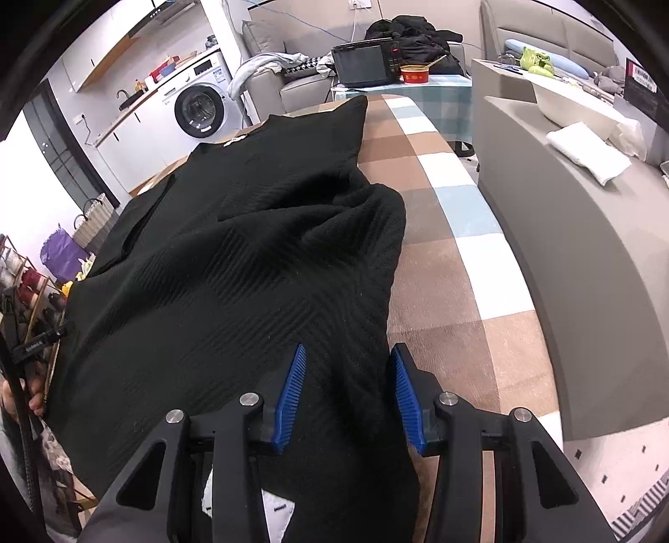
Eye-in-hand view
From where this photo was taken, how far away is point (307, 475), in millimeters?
Point (307, 475) sits about 116 millimeters away.
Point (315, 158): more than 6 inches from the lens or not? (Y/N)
Y
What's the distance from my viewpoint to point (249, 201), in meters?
Looks like 0.261 meters.
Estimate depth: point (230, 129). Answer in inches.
The camera is 74.0 inches from point (230, 129).
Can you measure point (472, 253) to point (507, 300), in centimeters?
They're about 4.7 centimeters apart.
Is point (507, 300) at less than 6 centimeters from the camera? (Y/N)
N
